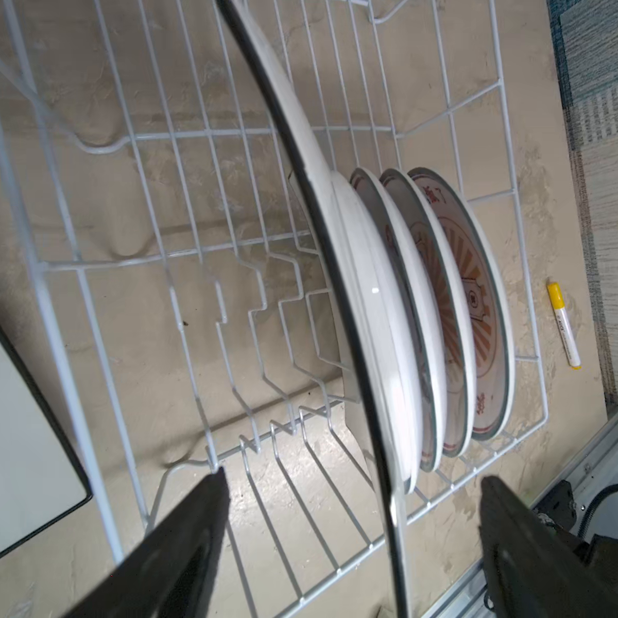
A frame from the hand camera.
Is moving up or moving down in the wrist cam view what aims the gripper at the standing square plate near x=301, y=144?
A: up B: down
A
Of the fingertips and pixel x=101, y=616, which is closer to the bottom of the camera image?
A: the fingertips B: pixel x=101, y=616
B
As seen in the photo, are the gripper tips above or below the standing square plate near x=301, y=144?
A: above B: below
B
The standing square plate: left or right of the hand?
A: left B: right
A
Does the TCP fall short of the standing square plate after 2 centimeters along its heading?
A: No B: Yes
B
